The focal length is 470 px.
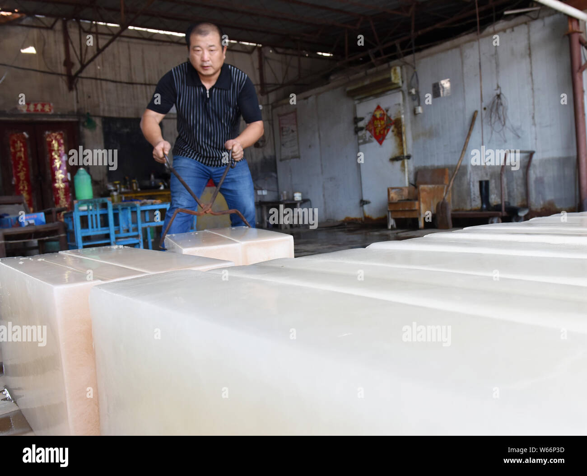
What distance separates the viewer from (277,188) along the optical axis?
39.0 ft

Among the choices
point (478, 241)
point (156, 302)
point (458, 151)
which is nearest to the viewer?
point (156, 302)

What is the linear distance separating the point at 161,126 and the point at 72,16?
8.37 ft

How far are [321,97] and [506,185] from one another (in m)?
4.63

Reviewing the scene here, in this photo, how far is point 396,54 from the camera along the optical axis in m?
8.61

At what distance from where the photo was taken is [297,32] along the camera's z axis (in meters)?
9.40

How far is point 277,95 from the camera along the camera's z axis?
11.6 meters

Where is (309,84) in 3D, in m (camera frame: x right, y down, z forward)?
(0.39, -3.80, 11.56)

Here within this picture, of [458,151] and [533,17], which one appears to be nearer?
[533,17]

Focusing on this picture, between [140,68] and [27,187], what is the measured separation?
339 centimetres

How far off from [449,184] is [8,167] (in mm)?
7906

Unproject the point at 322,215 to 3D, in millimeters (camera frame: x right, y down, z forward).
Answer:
(652, -519, 10617)

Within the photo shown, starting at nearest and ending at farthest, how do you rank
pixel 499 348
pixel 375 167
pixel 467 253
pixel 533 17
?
pixel 499 348 → pixel 467 253 → pixel 533 17 → pixel 375 167

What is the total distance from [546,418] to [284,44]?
11.2m

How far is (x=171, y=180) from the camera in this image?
2959 mm

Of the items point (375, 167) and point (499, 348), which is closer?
point (499, 348)

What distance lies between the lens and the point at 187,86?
292 centimetres

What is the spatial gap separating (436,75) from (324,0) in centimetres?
224

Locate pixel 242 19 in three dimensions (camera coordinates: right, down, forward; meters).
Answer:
(-0.96, -4.12, 8.78)

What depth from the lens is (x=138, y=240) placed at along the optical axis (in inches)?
203

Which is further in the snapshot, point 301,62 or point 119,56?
point 301,62

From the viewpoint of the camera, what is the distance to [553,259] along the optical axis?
2.98 feet

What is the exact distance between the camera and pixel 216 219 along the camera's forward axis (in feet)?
28.6
